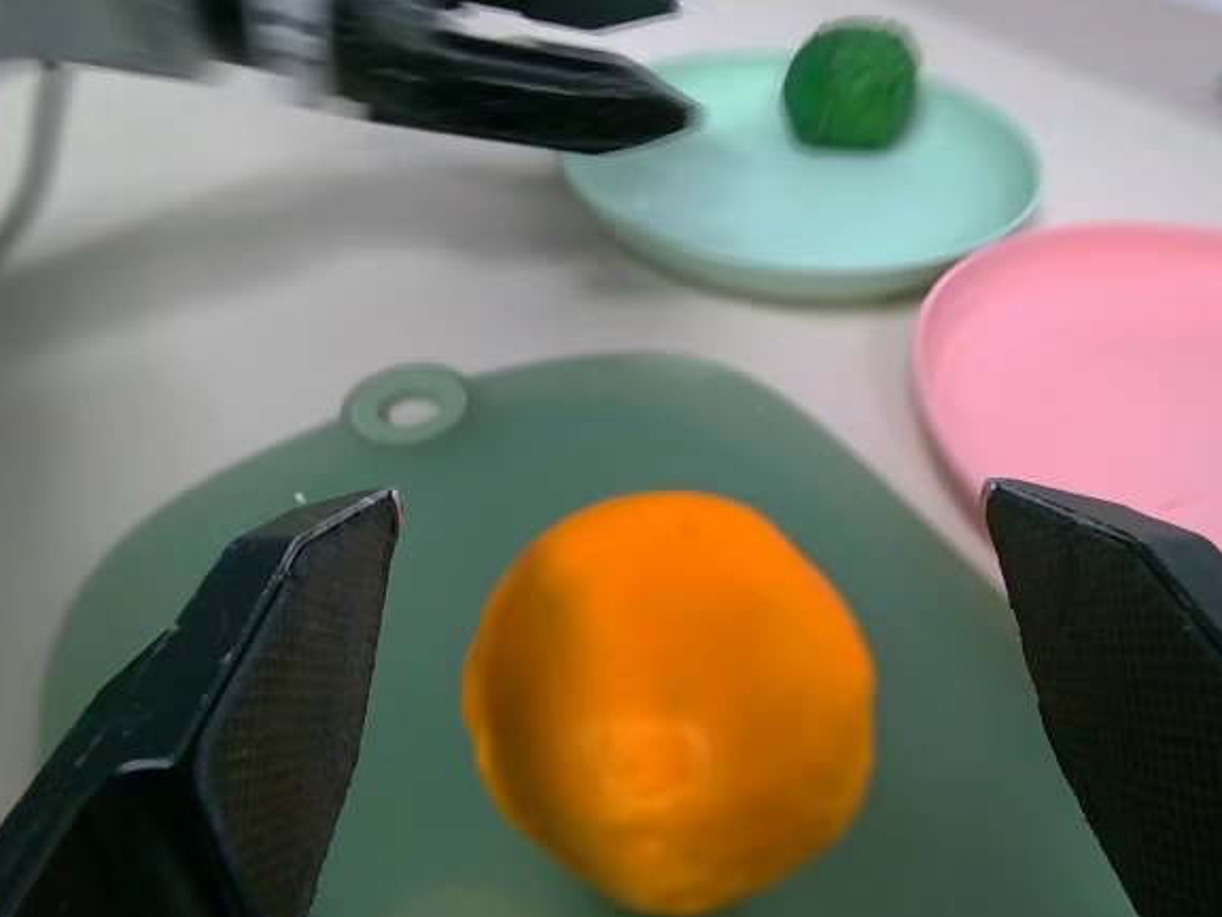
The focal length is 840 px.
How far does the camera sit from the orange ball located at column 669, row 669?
Roughly 118 mm.
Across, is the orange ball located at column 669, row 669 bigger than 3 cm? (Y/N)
Y.
